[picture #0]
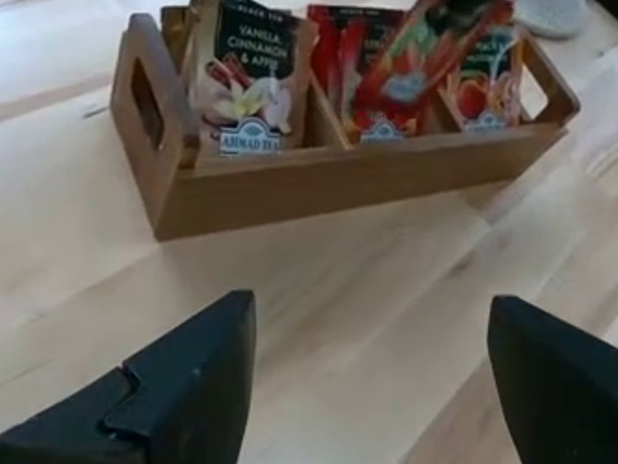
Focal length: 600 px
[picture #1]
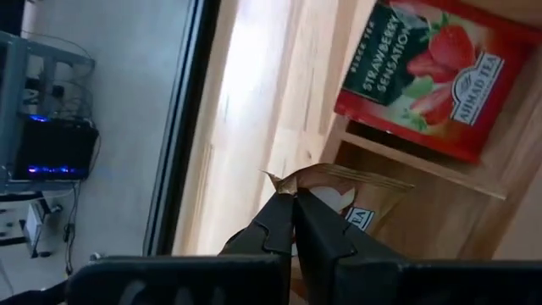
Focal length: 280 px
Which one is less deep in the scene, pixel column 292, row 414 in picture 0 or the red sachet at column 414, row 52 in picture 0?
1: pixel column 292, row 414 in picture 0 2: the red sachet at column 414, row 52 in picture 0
1: pixel column 292, row 414 in picture 0
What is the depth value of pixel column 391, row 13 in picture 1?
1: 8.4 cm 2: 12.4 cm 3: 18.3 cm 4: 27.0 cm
2: 12.4 cm
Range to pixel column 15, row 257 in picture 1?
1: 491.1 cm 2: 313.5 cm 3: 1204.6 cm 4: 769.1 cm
2: 313.5 cm
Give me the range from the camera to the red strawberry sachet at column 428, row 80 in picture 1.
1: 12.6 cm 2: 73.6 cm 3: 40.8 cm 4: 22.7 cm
1: 12.6 cm
